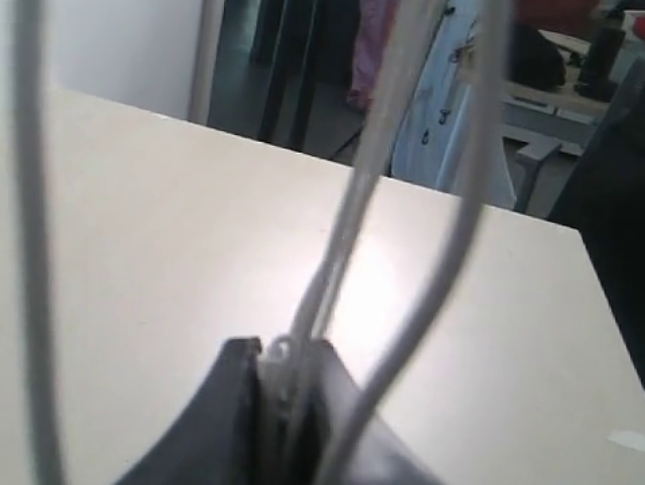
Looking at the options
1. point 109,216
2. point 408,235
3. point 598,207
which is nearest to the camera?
point 109,216

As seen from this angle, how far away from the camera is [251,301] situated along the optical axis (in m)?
0.532

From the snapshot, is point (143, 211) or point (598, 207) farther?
point (598, 207)

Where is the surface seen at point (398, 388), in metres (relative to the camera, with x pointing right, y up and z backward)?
(0.054, -0.103, -0.483)

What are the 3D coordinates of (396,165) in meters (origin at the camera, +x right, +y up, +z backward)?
(0.264, 0.278, -2.402)

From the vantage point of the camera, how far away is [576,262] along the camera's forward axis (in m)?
0.747

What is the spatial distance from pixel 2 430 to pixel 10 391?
0.031m

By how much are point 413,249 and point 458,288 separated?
72 millimetres

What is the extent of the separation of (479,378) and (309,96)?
83.29 inches

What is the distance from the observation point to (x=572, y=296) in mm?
672

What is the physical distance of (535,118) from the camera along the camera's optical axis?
1830 mm

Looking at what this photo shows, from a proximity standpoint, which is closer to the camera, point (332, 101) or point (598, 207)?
point (598, 207)

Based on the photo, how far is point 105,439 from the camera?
0.377m

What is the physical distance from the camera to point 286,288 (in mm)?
563

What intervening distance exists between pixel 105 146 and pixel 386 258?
1.117ft

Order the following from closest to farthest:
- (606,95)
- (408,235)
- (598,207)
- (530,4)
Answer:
(408,235) → (598,207) → (606,95) → (530,4)

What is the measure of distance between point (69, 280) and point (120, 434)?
0.525ft

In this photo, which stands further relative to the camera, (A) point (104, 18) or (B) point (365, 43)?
(B) point (365, 43)

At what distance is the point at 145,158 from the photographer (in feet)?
2.388

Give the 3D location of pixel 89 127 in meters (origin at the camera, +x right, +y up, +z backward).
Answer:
(-0.278, 0.137, -0.773)

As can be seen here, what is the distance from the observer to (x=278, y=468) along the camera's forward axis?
0.101 m

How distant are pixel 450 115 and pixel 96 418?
1.884 metres

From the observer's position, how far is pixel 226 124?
2862mm
